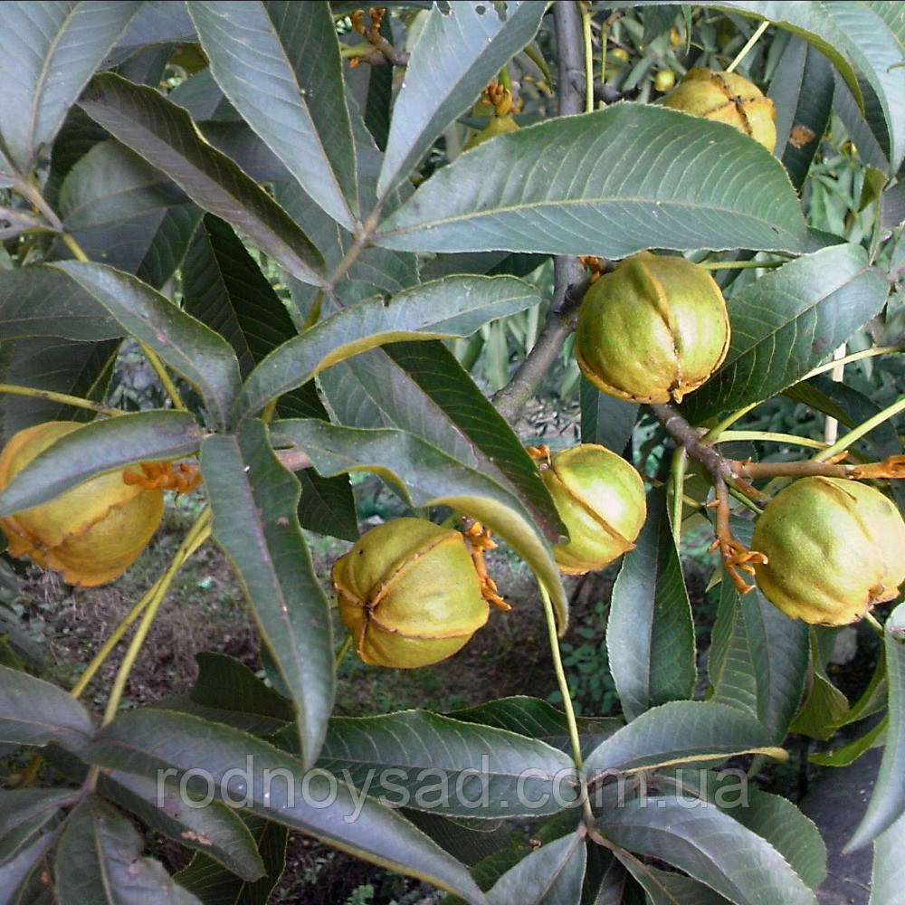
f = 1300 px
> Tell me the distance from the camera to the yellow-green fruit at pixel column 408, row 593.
38.7 centimetres
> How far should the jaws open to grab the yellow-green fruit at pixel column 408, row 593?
4.5 centimetres
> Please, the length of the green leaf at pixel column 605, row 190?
11.9 centimetres
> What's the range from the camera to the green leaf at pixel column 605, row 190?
37.9 centimetres
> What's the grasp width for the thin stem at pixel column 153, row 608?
0.3 centimetres
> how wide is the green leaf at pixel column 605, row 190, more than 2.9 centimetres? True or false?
true
